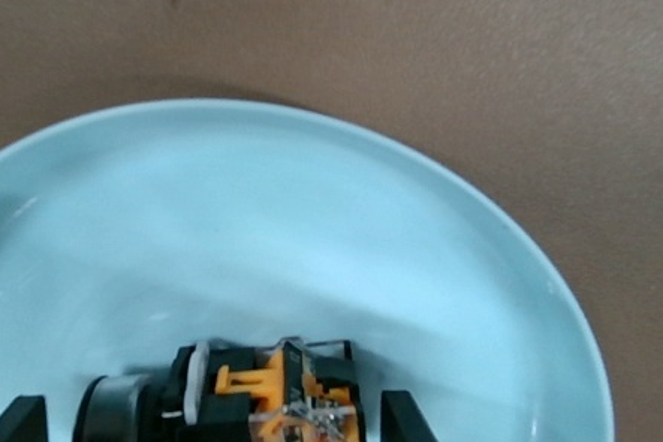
How far is the can at (168,271) laterally from where the fingertips are in centimetres? If something is missing from the image, reply "skip". skip
Give the pixel coordinates of the light blue plate. If something is missing from the image, reply "skip". (219,212)
